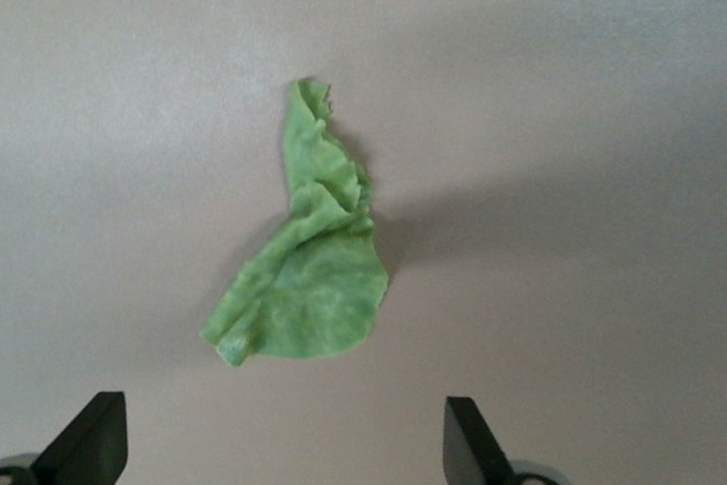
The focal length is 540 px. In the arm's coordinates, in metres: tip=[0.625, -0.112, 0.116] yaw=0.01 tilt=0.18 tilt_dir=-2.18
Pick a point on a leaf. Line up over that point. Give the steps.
Leaf: pixel (302, 300)
Spot straight below the gripper: (324, 286)
Error right in the picture ≈ -0.012 m
Error up in the picture ≈ -0.009 m
Picture right, in the arm's axes = (cos(yaw), sin(yaw)) = (cos(0.01), sin(0.01)) = (1.000, 0.010)
Picture up, in the arm's axes = (-sin(yaw), cos(yaw)) = (-0.010, 1.000)
Move = error right · picture right + error up · picture up = -0.012 · (1.000, 0.010) + (-0.009) · (-0.010, 1.000) = (-0.012, -0.009) m
New position = tip + move = (0.625, -0.112) + (-0.012, -0.009) = (0.613, -0.121) m
Distance to move = √((-0.012)² + (-0.009)²) = 0.015 m
Lined up to begin with (within 0.02 m)? 0.015 < 0.02, so yes
